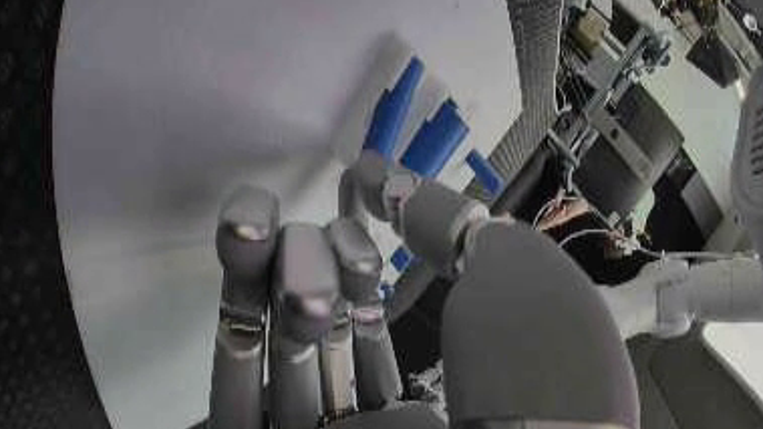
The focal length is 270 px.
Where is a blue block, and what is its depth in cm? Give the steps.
Location: (439, 137)
Edges: (421, 128), (453, 150)
Span in the image = √((453 − 421)² + (150 − 128)²) = 39 px
Actual span ≈ 2.1 cm
Distance from the camera = focal length × actual span / span in the image = 270 × 2.1 / 39 = 14.5 cm
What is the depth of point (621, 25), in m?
0.906
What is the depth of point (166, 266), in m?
0.093
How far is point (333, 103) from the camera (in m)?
0.112
